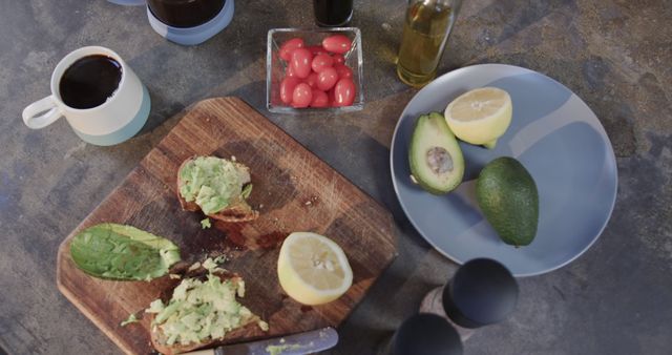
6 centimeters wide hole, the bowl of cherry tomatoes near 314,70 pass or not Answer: no
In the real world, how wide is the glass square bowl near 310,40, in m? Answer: It's about 0.116 meters across.
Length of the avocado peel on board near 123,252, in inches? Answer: I'd guess 4.6 inches.
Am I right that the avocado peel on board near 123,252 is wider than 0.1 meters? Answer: no
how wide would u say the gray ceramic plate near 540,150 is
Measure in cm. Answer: 25.6 centimeters wide.
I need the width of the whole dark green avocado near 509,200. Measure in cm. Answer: 6.2 centimeters or so.
